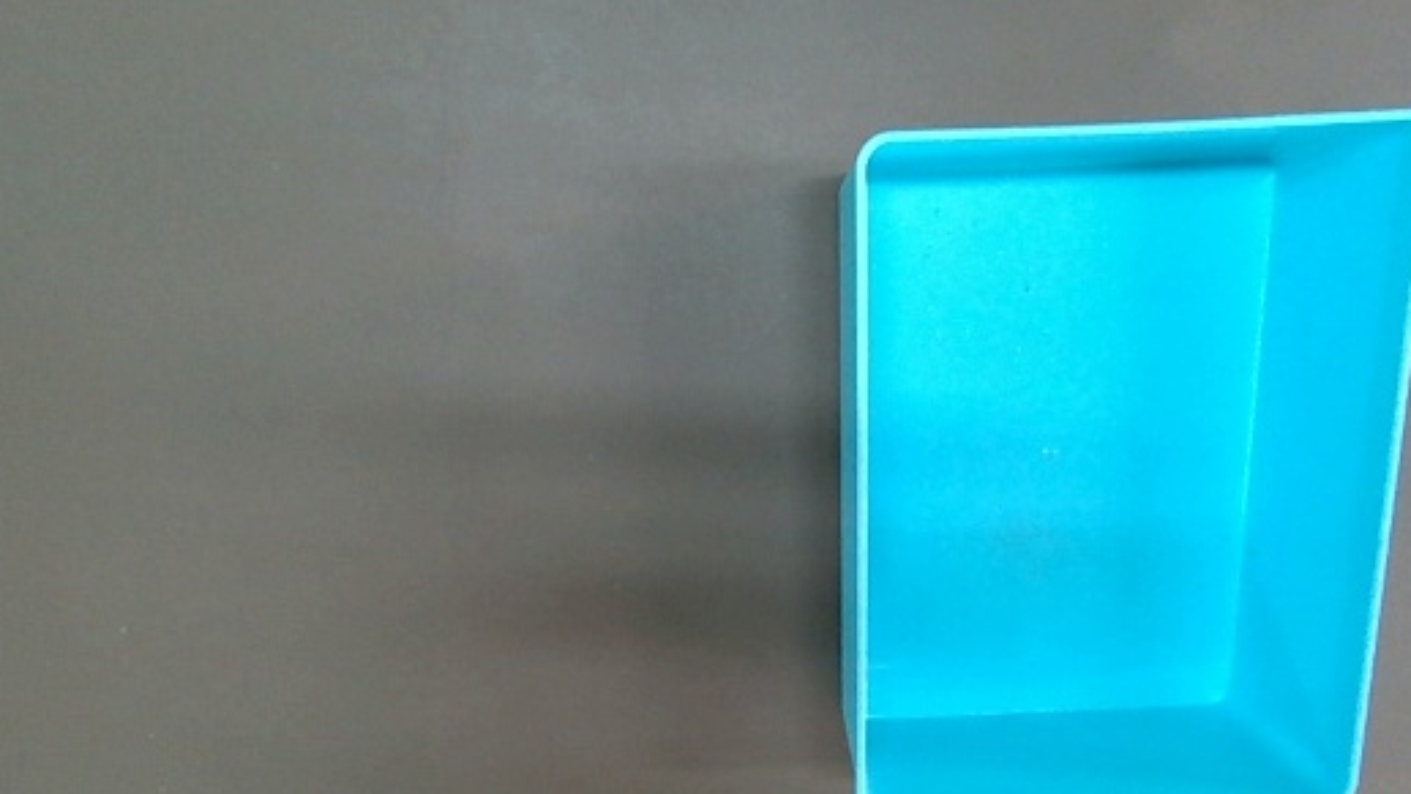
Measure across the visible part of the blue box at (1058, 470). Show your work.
Real span ≈ 24.2 cm
Endpoints: (845, 472), (1397, 469)
Span in the image = sqrt((1397 - 845)^2 + (472 - 469)^2) = 552 px
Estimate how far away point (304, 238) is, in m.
0.54
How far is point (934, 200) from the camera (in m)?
0.53
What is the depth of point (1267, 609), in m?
0.55
